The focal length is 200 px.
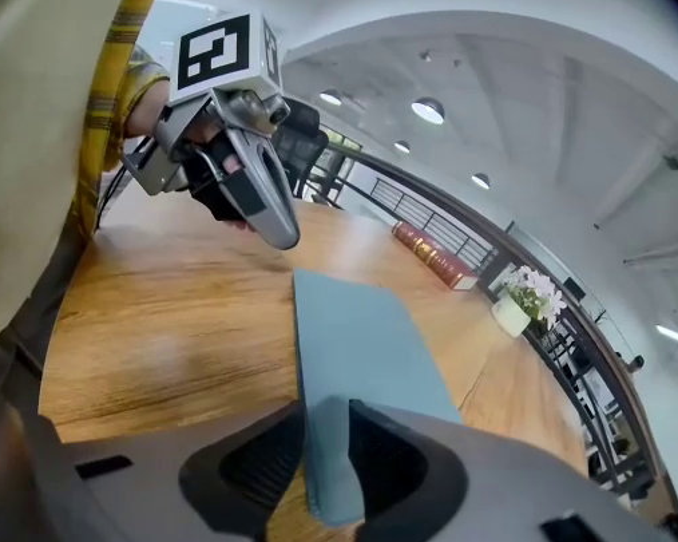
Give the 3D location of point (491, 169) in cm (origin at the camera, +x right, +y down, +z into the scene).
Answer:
(360.8, -251.8, 406.6)

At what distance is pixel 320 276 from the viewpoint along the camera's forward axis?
23.1cm

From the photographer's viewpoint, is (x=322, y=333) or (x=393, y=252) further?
(x=393, y=252)

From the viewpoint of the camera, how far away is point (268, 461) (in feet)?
0.18

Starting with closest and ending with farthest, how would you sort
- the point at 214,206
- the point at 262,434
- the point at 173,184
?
the point at 262,434 → the point at 173,184 → the point at 214,206

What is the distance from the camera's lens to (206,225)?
23.8 centimetres

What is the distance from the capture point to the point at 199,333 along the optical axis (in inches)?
4.84

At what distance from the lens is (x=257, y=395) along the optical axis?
0.11 metres

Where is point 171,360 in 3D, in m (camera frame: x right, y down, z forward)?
(-0.108, 0.054, 0.097)

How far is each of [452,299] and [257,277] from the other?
1.405 feet

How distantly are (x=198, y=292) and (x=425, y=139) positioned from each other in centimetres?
615.1

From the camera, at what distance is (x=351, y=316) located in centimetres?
19.1

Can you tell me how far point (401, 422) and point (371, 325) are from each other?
0.12 m

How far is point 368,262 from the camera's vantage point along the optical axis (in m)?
0.37

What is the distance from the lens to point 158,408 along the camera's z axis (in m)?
0.07

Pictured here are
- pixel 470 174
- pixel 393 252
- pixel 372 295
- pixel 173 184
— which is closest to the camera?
pixel 173 184

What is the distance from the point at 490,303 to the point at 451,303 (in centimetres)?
36.5

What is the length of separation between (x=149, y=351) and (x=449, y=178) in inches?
244.82

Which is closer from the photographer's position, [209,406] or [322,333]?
[209,406]

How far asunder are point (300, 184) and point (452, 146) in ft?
16.35

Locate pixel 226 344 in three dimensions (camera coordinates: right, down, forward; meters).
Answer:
(-0.082, 0.052, 0.127)

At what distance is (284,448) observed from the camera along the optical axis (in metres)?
0.07

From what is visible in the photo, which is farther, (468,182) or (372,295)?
(468,182)
